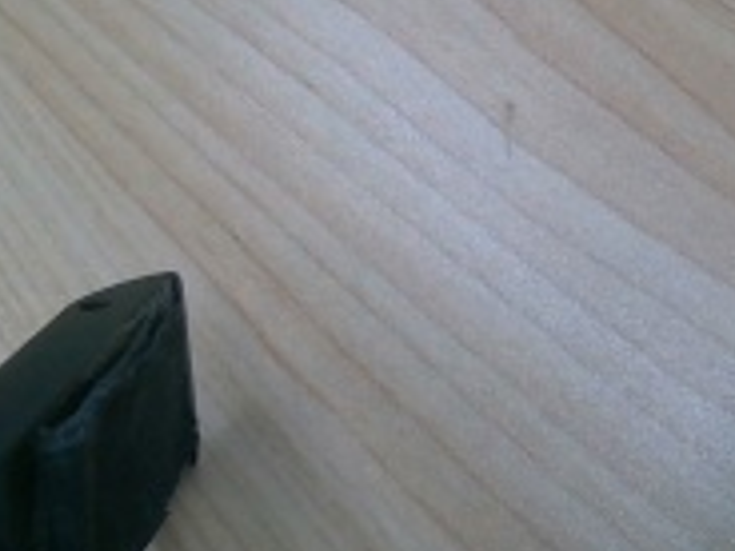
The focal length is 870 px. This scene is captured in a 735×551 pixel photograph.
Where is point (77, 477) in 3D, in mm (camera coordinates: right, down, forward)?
(-20, 14, 63)

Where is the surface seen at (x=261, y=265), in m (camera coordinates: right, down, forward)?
(-0.014, -0.001, 0.116)

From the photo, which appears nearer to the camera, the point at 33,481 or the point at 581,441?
the point at 33,481

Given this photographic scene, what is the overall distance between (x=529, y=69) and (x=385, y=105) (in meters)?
0.023

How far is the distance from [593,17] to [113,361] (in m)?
0.094

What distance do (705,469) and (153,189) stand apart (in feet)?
0.265

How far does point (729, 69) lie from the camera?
0.126m

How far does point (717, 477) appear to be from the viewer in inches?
3.88

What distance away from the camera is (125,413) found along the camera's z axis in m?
0.072

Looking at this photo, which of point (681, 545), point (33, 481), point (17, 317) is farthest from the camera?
point (17, 317)

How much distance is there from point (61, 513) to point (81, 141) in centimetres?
7.7

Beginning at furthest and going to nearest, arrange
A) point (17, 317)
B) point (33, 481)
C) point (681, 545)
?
point (17, 317) > point (681, 545) > point (33, 481)

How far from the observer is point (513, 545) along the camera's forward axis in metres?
0.097

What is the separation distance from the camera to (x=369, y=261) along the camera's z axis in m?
0.115

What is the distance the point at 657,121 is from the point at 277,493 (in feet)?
0.241

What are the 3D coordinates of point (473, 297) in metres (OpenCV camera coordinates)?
(0.014, 0.003, 0.112)

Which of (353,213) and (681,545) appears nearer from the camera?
(681,545)

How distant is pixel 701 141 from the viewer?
0.395 feet

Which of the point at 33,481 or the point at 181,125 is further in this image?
the point at 181,125

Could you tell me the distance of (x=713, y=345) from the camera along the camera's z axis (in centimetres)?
10.6

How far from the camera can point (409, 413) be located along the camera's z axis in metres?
0.105

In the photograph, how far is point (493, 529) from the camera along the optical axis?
98 mm
